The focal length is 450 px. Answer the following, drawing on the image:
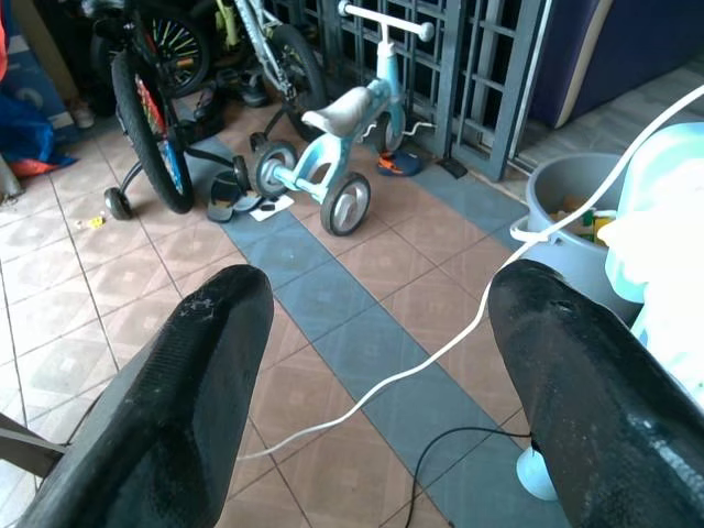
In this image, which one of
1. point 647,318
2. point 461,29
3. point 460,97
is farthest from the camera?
point 460,97

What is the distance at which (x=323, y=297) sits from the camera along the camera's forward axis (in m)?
1.10

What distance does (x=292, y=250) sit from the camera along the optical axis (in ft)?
3.99

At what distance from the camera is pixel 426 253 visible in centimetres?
117.2

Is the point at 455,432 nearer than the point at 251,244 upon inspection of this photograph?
Yes

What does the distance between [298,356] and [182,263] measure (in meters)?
0.45

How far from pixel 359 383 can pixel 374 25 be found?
117.2 cm

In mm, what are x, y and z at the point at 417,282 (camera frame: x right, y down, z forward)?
(153, 48, 1110)

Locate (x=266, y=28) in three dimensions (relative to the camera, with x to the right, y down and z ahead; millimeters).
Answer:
(-297, -785, 1488)

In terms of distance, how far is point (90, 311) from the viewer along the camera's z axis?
1128mm

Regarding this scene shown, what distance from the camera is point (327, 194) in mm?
1130

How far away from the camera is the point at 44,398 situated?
3.213 feet

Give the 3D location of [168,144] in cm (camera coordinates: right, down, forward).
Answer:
(-52.4, -33.2, 125.1)

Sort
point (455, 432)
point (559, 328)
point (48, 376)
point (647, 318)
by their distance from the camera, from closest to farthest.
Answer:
point (559, 328)
point (647, 318)
point (455, 432)
point (48, 376)

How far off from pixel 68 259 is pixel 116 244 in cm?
13.2

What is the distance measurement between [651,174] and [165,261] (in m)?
1.14

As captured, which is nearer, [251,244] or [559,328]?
[559,328]

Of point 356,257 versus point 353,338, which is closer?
point 353,338

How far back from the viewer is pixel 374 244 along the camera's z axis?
120.8cm

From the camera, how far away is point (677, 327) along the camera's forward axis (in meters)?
0.32

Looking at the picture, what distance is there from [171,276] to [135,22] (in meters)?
0.73

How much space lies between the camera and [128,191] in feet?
4.67

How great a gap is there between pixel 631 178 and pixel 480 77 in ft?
3.05
